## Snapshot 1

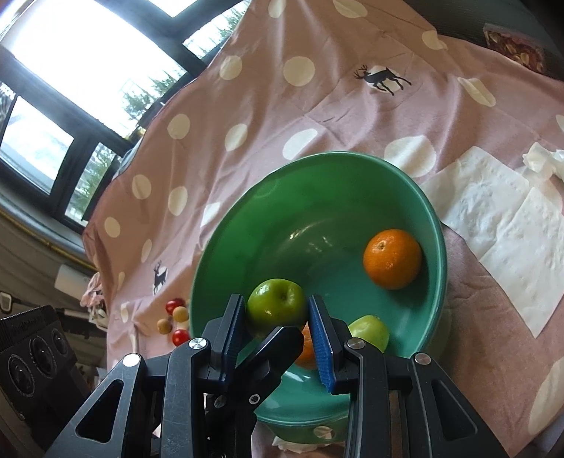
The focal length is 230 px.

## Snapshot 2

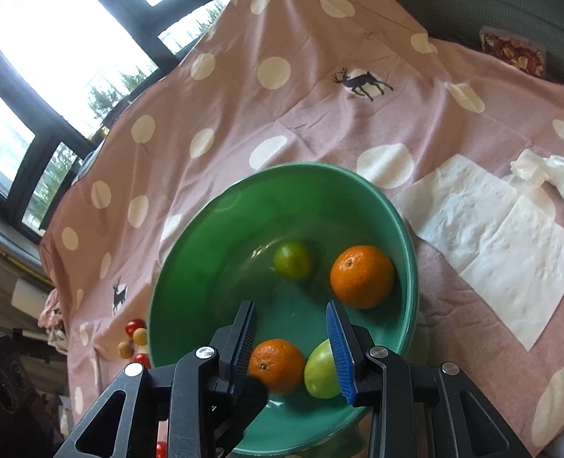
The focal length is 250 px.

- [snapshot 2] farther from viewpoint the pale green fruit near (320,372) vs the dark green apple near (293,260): the dark green apple
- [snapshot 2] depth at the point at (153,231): 41.4cm
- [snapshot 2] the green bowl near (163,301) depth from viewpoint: 19.2cm
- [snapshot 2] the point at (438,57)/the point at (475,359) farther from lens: the point at (438,57)
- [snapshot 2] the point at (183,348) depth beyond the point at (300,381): 3.5cm
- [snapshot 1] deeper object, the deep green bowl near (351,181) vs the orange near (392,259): the deep green bowl
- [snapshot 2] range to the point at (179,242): 21.2cm
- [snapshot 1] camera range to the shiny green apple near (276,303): 10.1cm
